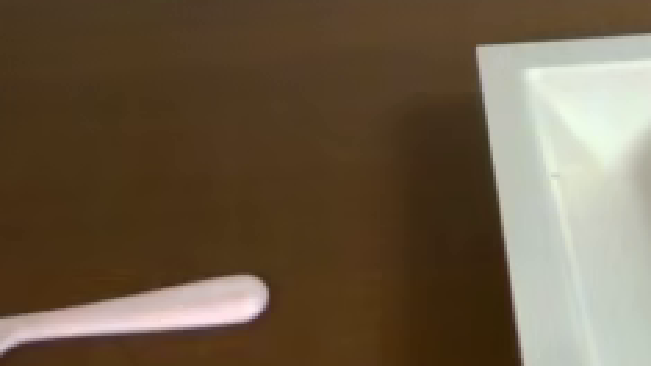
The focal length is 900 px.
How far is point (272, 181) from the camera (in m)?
0.39
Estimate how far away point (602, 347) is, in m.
0.30
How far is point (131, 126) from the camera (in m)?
0.44
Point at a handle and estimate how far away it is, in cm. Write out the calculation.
Position in the image: (211, 303)
Opposite edges: (16, 330), (265, 295)
Size in pixels = √((265 - 16)² + (330 - 295)²) = 251 px
Physical size ≈ 9.3 cm
Depth = focal length × physical size / size in pixels = 900 × 9.3 / 251 = 33.3 cm
